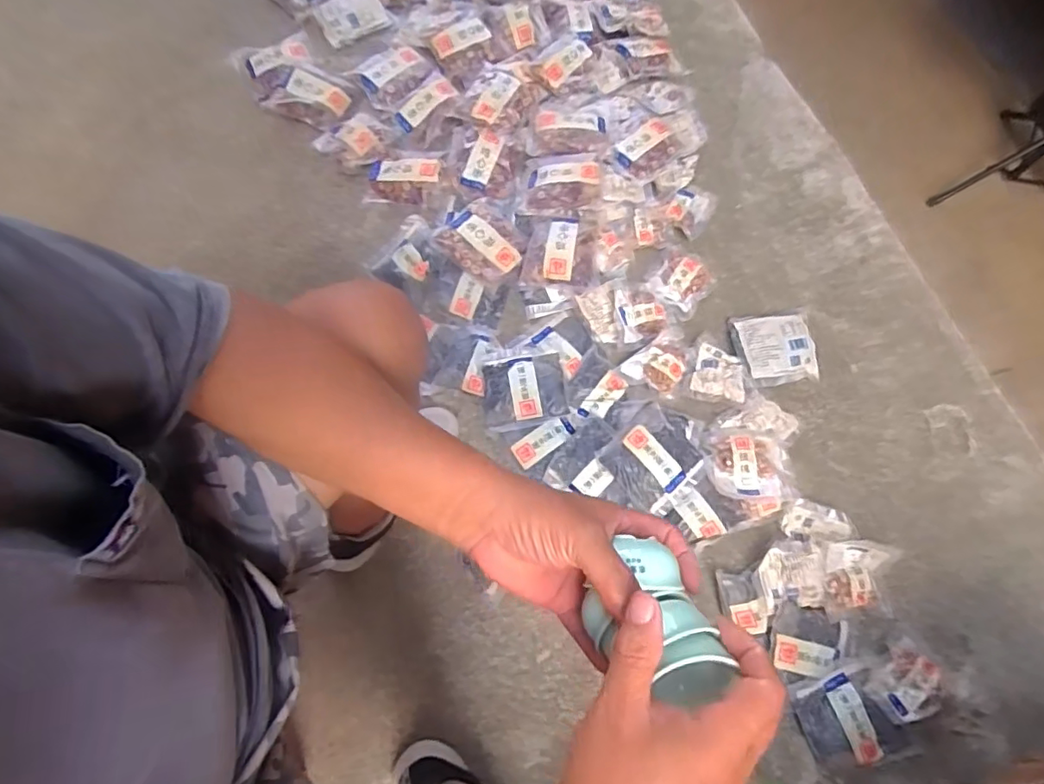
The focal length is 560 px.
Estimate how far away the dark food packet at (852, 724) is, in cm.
78.6
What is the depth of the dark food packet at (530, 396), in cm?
93.1
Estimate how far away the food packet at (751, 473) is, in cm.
88.8
